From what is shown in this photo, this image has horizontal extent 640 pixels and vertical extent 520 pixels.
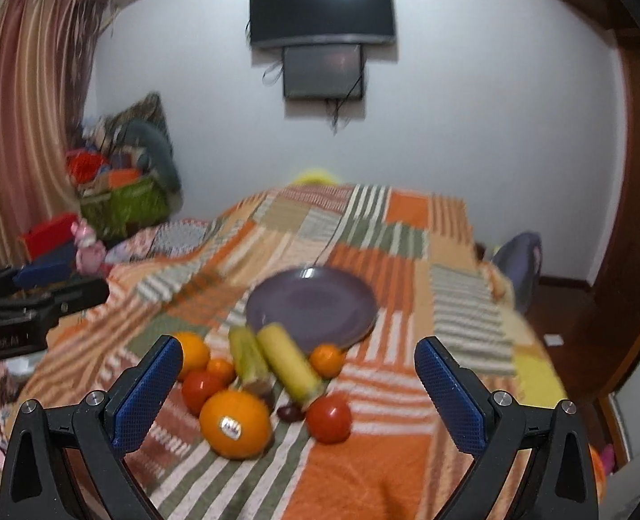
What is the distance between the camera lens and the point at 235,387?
11.04 inches

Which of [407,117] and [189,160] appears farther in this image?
[189,160]

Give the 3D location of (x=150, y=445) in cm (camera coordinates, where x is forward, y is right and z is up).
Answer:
(18.3, -15.9, -18.0)

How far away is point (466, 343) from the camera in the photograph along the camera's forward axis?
33.9 cm

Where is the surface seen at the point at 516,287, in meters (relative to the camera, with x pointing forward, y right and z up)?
(1.172, 1.028, -0.139)

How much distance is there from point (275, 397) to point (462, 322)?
0.290 metres

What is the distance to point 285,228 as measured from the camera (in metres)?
0.618

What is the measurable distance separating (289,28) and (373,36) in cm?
41.0

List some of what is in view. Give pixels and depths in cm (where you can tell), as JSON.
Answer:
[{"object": "TV", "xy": [322, 11]}, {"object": "purple plate", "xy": [311, 309], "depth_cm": 41.4}]

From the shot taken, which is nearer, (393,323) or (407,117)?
(393,323)

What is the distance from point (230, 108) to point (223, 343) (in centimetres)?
140.6

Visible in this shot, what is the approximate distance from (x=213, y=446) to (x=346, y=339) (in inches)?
8.36

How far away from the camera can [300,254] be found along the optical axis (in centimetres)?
56.3

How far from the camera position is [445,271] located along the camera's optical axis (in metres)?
0.516

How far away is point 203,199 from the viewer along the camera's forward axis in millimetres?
1600

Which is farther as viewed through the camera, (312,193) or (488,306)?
(312,193)

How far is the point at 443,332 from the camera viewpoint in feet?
1.177

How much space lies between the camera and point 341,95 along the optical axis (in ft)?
3.765
